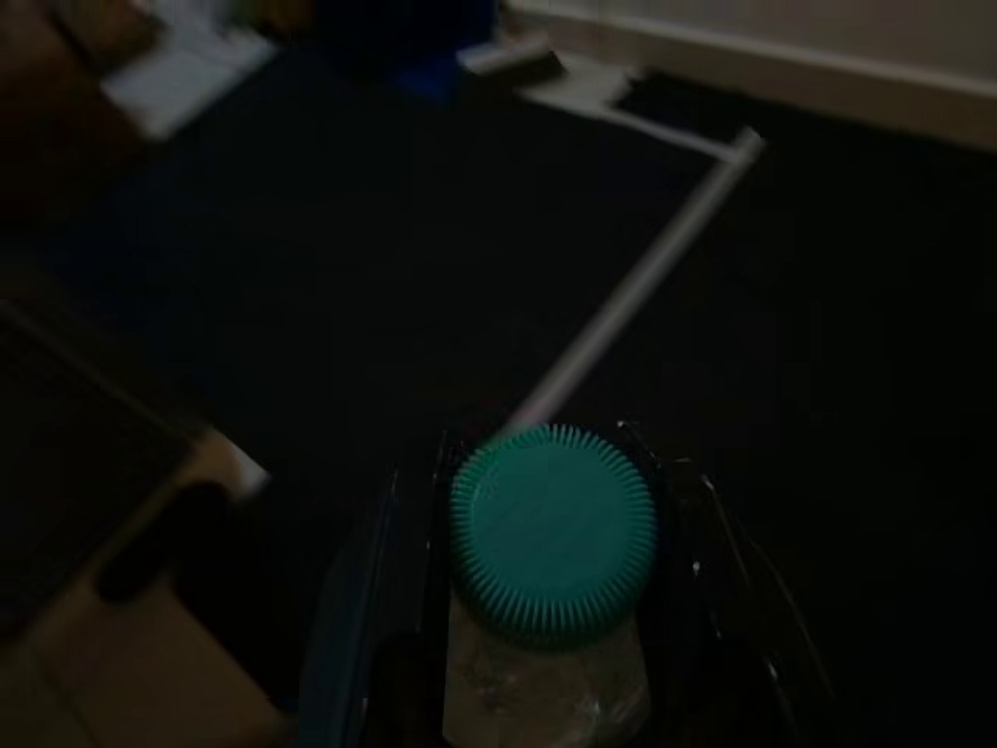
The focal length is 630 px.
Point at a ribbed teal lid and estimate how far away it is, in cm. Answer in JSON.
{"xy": [552, 510], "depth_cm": 8.0}
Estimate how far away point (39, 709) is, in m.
0.903
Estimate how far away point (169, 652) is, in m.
0.906
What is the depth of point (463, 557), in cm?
8.3
